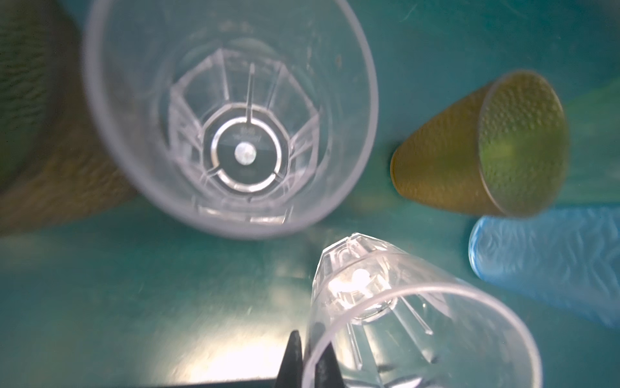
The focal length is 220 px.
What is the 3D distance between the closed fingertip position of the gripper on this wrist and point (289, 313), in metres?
0.071

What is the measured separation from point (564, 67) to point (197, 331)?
433 millimetres

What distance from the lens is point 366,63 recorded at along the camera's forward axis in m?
0.075

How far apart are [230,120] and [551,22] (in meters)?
0.352

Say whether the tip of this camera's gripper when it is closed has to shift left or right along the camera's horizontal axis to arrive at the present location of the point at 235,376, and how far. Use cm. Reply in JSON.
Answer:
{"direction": "left", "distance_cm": 4.9}

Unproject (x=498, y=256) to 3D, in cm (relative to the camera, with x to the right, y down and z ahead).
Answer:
(16.5, 3.4, 18.5)

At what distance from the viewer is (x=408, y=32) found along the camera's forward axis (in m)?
0.183

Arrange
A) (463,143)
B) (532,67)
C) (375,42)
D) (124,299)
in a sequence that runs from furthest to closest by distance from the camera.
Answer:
1. (532,67)
2. (375,42)
3. (124,299)
4. (463,143)

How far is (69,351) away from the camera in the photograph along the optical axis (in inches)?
4.93

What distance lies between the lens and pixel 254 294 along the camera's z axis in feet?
0.505

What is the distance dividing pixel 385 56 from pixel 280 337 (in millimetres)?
223

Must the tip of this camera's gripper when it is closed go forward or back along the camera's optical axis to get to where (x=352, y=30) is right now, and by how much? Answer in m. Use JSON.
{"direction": "back", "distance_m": 0.020}

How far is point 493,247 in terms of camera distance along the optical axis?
0.189m

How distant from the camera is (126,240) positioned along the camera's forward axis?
5.18 inches

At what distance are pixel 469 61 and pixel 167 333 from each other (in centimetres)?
32.3

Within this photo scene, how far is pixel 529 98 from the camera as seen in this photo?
0.404 ft

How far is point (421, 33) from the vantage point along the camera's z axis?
18.7 centimetres

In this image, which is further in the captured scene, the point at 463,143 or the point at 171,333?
the point at 171,333

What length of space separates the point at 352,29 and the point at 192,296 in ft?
0.518

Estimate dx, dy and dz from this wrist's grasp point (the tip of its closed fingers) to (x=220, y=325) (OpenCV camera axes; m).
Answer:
(-0.057, 0.020, 0.054)

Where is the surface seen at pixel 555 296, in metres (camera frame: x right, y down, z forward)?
(0.181, 0.055, 0.156)

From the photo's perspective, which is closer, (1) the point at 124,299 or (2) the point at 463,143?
(2) the point at 463,143

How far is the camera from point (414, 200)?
190 millimetres

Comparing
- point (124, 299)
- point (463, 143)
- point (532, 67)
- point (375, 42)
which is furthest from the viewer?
point (532, 67)

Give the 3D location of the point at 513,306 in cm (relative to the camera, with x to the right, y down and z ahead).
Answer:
(22.0, 9.1, 22.8)

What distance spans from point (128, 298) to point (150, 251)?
2.9 centimetres
